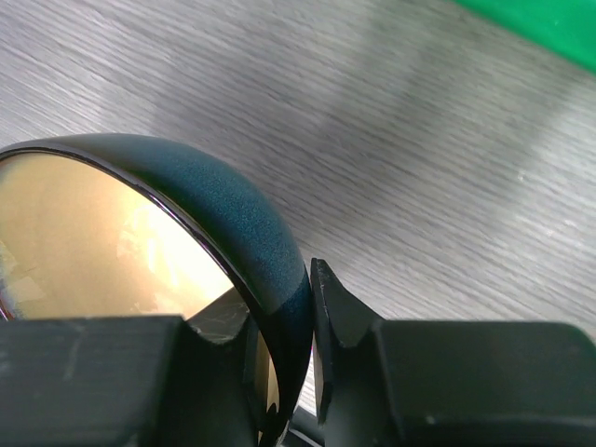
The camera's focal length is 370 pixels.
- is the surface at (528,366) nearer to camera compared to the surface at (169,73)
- yes
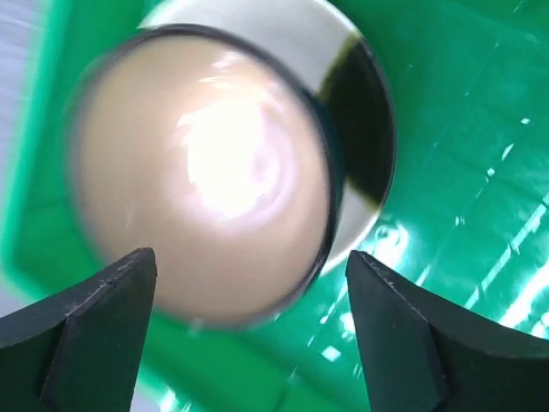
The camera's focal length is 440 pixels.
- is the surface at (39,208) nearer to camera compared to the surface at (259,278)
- no
